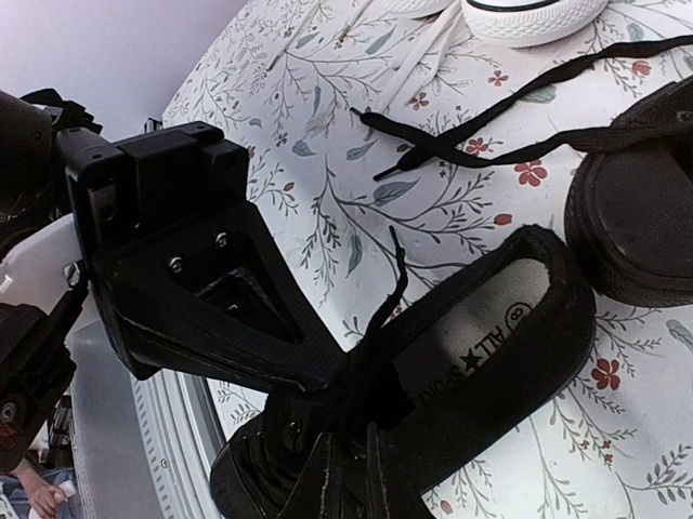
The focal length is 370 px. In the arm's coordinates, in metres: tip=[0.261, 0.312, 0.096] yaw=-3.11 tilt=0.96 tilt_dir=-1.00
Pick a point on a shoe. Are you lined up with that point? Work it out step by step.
Shoe: at (462, 395)
Going straight down, the gripper lands at: (411, 429)
Error right in the image ≈ 0.019 m
Error up in the image ≈ 0.012 m
Image right, in the arm's axes = (cos(yaw), sin(yaw)) = (cos(-3.11), sin(-3.11)) = (-1.000, -0.032)
Image up, in the arm's axes = (-sin(yaw), cos(yaw)) = (0.032, -1.000)
Move = error right × image right + error up × image up = 0.019 × (-1.000, -0.032) + 0.012 × (0.032, -1.000) = (-0.019, -0.013) m
Target = tip + move = (0.261, 0.312) + (-0.019, -0.013) = (0.242, 0.299) m
Length of the move = √((-0.019)² + (-0.013)²) = 0.023 m
Lined up (within 0.02 m)? 0.023 ≥ 0.02, so no
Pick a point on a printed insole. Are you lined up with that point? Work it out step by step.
Printed insole: at (456, 346)
Going straight down, the gripper lands at: (411, 429)
Error right in the image ≈ 0.005 m
Error up in the image ≈ 0.032 m
Image right, in the arm's axes = (cos(yaw), sin(yaw)) = (cos(-3.11), sin(-3.11)) = (-1.000, -0.032)
Image up, in the arm's axes = (-sin(yaw), cos(yaw)) = (0.032, -1.000)
Move = error right × image right + error up × image up = 0.005 × (-1.000, -0.032) + 0.032 × (0.032, -1.000) = (-0.004, -0.032) m
Target = tip + move = (0.261, 0.312) + (-0.004, -0.032) = (0.257, 0.280) m
Length of the move = √((-0.004)² + (-0.032)²) = 0.032 m
Lined up (within 0.02 m)? 0.032 ≥ 0.02, so no
